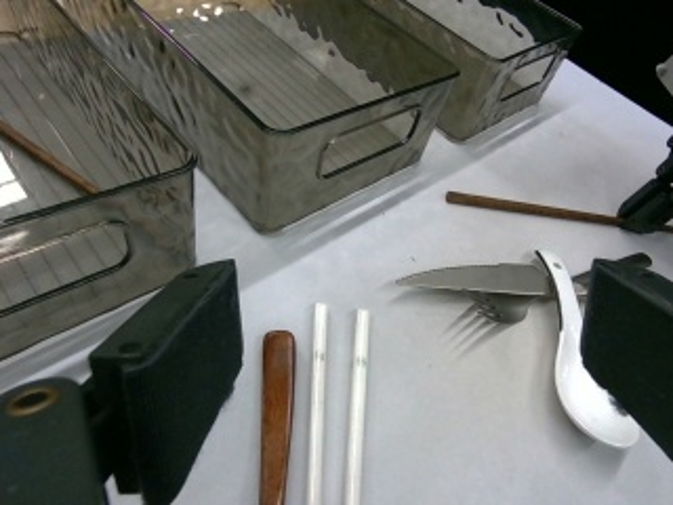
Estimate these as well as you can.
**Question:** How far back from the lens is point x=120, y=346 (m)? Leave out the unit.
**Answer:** 0.069

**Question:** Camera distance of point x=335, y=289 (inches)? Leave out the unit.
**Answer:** 10.3

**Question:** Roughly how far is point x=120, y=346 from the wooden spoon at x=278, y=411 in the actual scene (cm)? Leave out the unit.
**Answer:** 15.1

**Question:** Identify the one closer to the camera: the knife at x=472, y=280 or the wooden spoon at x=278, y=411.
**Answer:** wooden spoon

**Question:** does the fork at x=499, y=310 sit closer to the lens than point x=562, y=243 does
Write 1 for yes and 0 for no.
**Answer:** 1

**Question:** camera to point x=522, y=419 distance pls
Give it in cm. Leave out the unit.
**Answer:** 23.2

